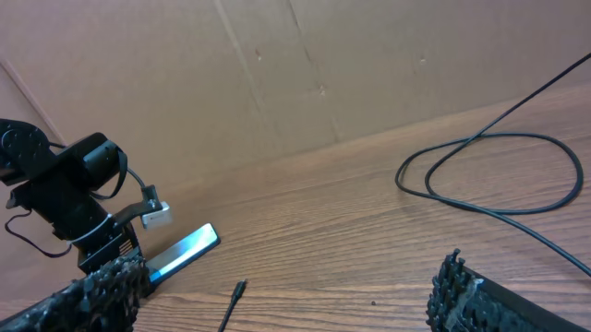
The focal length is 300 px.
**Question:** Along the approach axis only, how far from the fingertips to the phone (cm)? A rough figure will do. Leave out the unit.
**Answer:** 33

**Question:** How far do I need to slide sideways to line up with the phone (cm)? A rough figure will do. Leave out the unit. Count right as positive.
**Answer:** -15

